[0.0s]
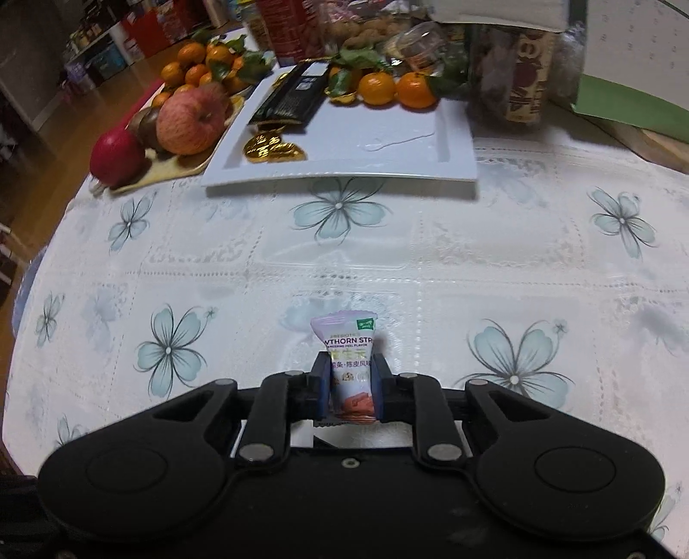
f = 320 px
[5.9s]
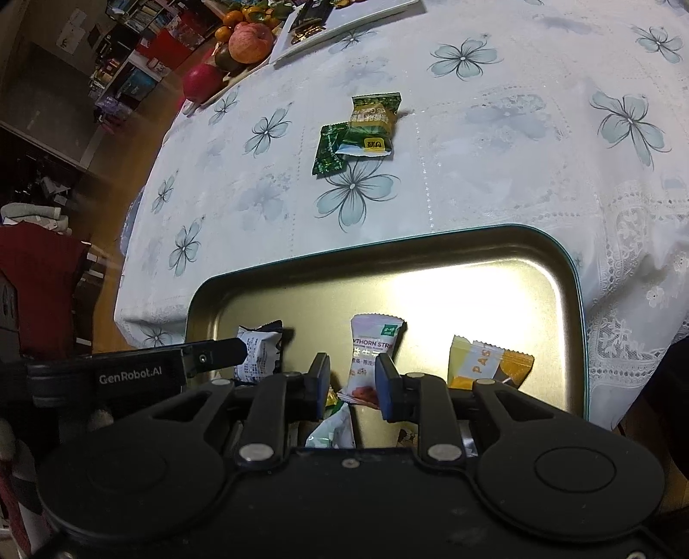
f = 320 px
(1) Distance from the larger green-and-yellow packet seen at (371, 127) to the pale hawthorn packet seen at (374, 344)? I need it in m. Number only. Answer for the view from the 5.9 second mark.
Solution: 0.183
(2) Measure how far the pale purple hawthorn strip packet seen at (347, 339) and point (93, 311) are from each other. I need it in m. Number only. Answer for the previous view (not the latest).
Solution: 0.298
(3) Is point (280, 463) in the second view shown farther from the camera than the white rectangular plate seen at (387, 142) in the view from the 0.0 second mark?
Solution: no
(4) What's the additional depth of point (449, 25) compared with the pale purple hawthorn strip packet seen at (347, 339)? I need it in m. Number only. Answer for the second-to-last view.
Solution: 0.103
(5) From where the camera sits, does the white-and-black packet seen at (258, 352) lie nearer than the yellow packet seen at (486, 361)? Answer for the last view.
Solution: no
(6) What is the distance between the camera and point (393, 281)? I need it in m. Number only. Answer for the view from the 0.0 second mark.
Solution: 0.220
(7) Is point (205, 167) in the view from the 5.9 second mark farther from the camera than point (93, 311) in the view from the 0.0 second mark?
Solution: yes
